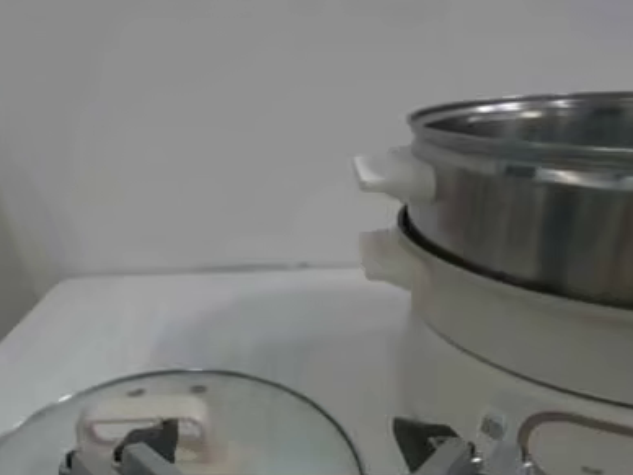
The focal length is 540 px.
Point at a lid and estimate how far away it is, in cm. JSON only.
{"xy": [256, 431], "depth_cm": 41.1}
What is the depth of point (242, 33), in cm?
59.6
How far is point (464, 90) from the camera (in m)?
0.61
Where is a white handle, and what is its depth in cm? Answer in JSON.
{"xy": [393, 175], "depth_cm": 33.1}
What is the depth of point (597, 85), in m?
0.60
